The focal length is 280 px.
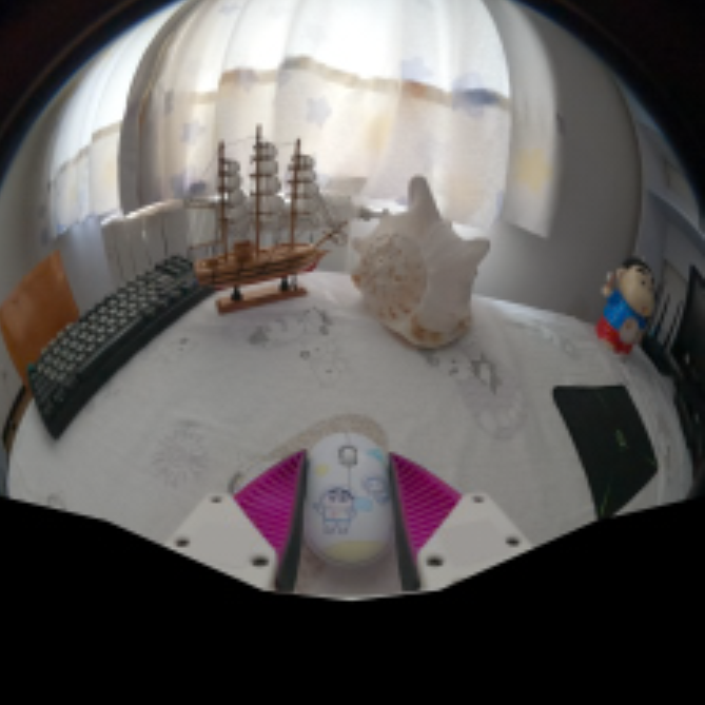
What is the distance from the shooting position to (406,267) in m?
0.313

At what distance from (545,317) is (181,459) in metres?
0.606

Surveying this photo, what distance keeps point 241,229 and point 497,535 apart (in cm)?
35.5

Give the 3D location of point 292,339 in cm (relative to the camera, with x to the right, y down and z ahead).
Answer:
(-7.0, -1.5, 31.6)

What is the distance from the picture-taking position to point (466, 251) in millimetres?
278

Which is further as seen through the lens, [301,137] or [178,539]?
[301,137]

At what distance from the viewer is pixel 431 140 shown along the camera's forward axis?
1.355ft

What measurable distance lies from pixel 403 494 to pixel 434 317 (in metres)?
0.244

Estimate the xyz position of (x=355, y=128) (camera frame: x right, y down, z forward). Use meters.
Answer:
(0.008, -0.511, 0.473)

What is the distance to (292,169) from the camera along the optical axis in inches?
11.03

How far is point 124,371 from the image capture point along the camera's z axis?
0.237m

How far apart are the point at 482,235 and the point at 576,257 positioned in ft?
1.113

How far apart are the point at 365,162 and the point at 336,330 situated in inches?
17.88

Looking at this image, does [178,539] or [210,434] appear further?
[210,434]

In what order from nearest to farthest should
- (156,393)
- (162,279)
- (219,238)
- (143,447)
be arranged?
(143,447)
(156,393)
(219,238)
(162,279)

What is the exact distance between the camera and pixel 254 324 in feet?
1.087

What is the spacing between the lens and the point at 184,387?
0.240 metres

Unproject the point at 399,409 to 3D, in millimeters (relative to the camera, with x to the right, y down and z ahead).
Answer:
(45, 53, 254)

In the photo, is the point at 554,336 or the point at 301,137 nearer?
the point at 554,336

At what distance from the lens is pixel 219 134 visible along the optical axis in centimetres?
41.6

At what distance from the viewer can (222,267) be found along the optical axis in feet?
0.976

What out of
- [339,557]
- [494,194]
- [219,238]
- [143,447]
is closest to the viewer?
[339,557]

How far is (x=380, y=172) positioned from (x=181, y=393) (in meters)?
0.549
